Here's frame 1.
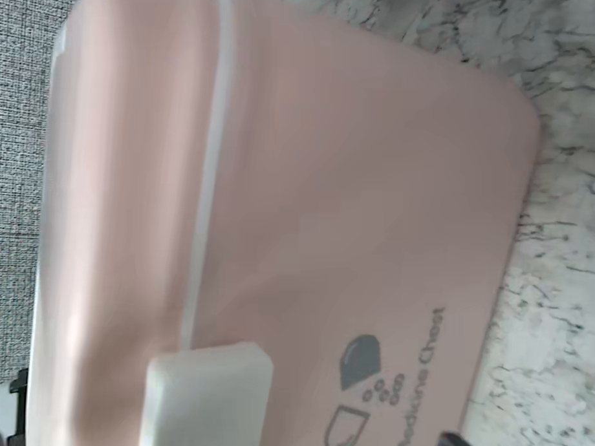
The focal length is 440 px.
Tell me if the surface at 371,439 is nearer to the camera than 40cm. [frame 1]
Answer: Yes.
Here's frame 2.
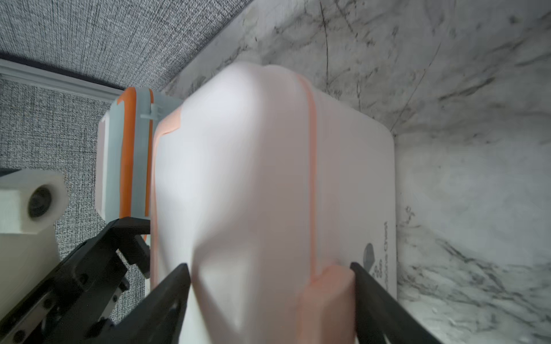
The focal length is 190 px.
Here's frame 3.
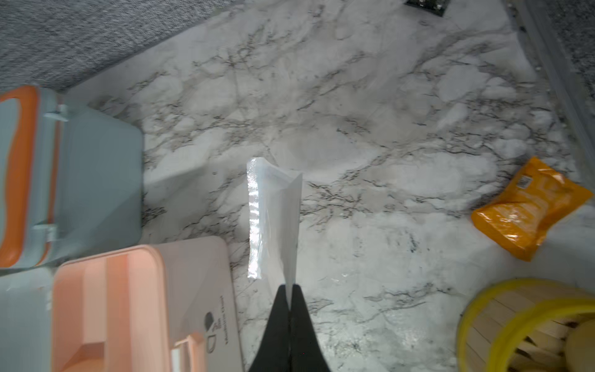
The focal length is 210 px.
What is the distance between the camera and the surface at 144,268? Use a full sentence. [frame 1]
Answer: Relative to the camera, the surface at 144,268 sits at a depth of 9.2cm.
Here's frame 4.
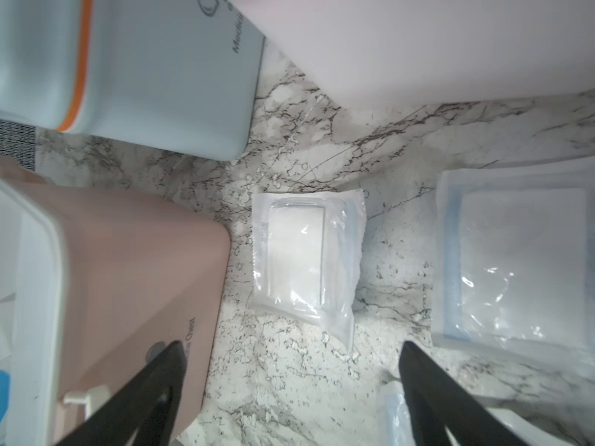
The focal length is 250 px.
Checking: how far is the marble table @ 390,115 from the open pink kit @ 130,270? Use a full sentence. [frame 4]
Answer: The vector from the marble table @ 390,115 to the open pink kit @ 130,270 has a length of 19.4cm.
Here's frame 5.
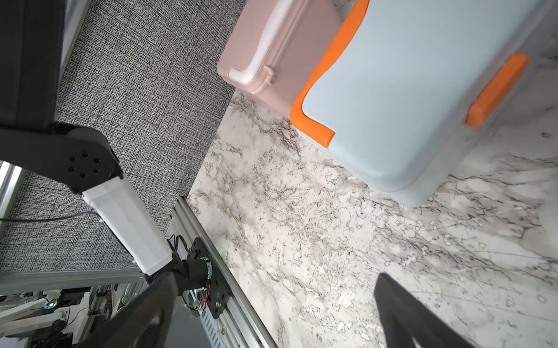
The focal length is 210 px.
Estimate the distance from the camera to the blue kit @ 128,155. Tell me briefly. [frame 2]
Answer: The scene depth at the blue kit @ 128,155 is 26.4cm.
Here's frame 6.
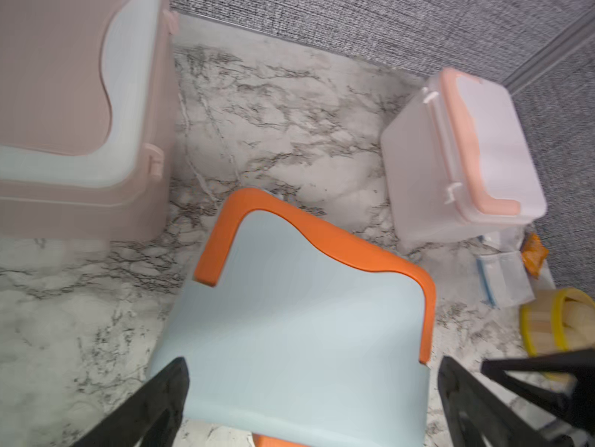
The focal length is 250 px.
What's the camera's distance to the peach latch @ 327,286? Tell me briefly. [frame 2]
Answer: From the lens, the peach latch @ 327,286 is about 7.7cm away.
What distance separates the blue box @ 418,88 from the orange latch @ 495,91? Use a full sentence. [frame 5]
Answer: A straight line from the blue box @ 418,88 to the orange latch @ 495,91 would be 4.8cm long.
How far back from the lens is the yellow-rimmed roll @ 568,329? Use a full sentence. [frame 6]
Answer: From where the picture was taken, the yellow-rimmed roll @ 568,329 is about 43.0cm away.
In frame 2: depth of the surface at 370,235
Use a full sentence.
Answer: From where the picture was taken, the surface at 370,235 is about 12.5cm away.
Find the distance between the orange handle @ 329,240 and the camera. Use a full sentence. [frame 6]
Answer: The distance between the lens and the orange handle @ 329,240 is 21.3cm.
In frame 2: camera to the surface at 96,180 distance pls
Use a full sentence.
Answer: Along the camera's viewing axis, the surface at 96,180 is 44.8cm out.
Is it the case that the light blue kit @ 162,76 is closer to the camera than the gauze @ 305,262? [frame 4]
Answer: Yes.
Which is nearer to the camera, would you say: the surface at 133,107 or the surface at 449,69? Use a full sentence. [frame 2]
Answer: Comparing the surface at 133,107 with the surface at 449,69, the nearer to the camera is the surface at 449,69.
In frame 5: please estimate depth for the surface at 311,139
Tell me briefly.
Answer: The scene depth at the surface at 311,139 is 24.2cm.
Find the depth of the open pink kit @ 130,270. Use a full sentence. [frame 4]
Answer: The open pink kit @ 130,270 appears at a camera distance of 15.8cm.
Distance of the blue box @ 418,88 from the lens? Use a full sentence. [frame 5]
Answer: The camera's distance to the blue box @ 418,88 comes out to 17.5cm.
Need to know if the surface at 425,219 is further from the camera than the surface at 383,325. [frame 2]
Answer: Yes.
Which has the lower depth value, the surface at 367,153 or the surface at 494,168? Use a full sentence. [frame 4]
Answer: Of the surface at 367,153 and the surface at 494,168, the shallower in depth is the surface at 494,168.
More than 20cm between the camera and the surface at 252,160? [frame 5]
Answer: Yes.
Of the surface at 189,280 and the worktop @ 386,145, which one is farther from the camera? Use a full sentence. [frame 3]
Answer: Measured from the camera, the farther of the worktop @ 386,145 and the surface at 189,280 is the worktop @ 386,145.
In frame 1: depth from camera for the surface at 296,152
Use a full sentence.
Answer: Looking through the camera, the surface at 296,152 is about 10.6cm away.
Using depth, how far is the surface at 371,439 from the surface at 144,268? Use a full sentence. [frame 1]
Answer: A straight line from the surface at 371,439 to the surface at 144,268 would be 10.5cm long.
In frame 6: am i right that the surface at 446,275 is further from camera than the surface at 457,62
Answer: No.
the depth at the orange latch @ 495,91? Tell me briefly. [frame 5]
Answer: The camera is separated from the orange latch @ 495,91 by 15.3cm.
